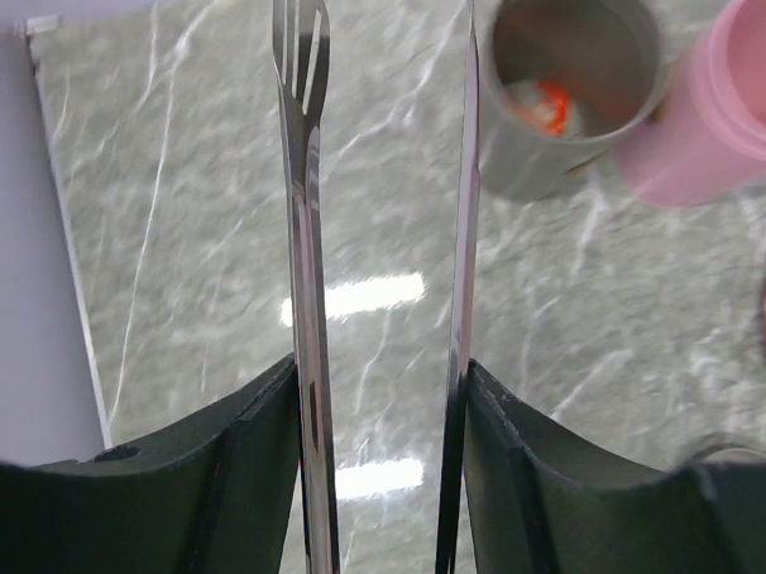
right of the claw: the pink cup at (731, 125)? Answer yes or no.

Yes.

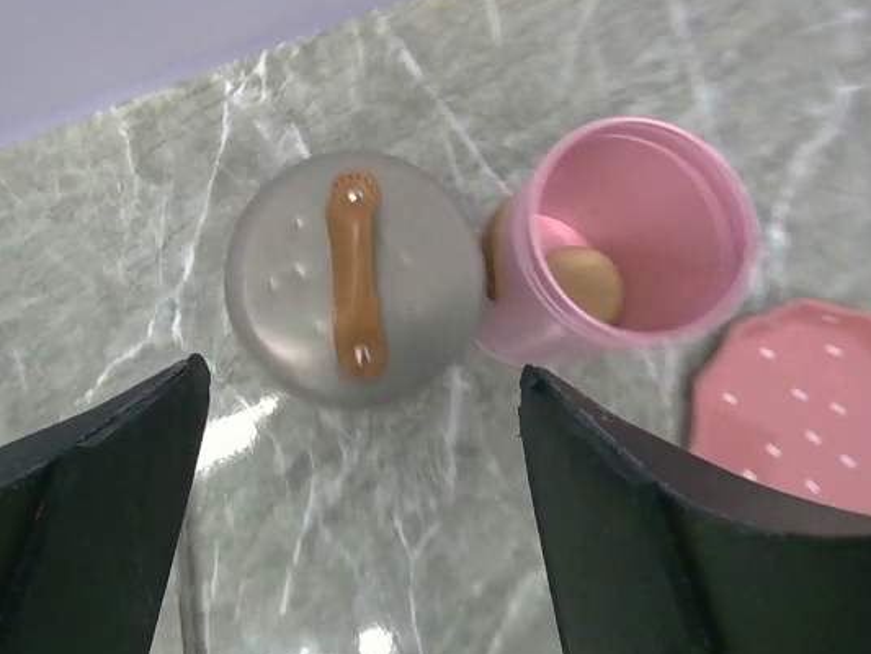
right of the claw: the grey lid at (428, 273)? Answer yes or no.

Yes.

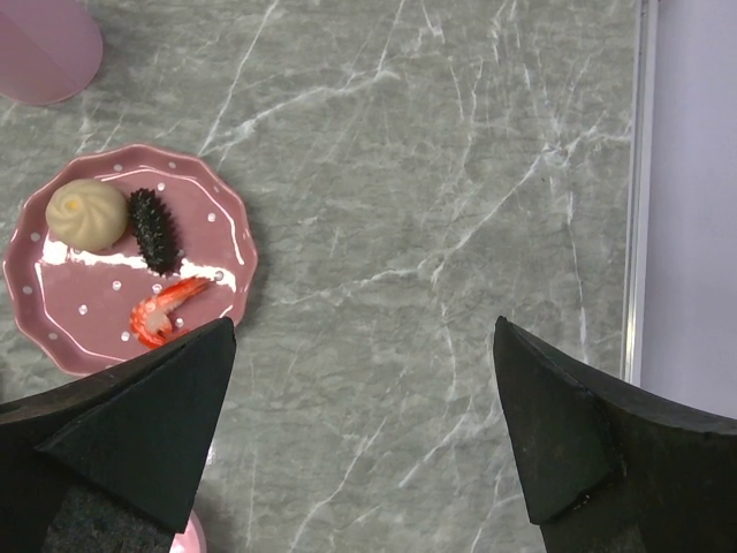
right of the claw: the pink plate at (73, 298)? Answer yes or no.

No.

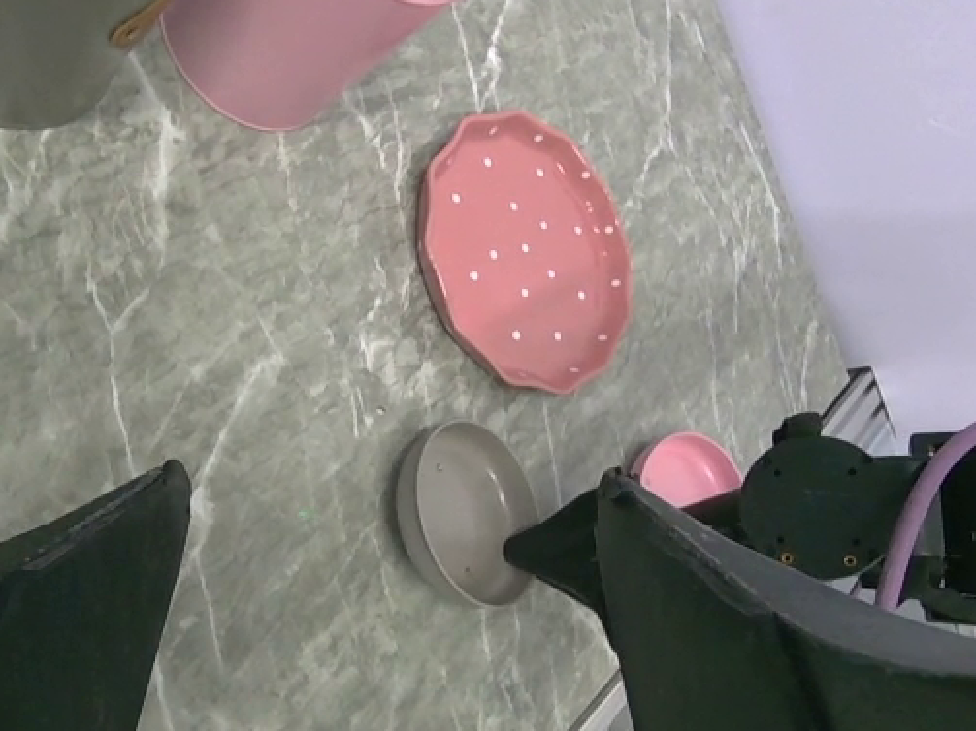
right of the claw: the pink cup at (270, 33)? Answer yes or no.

No.

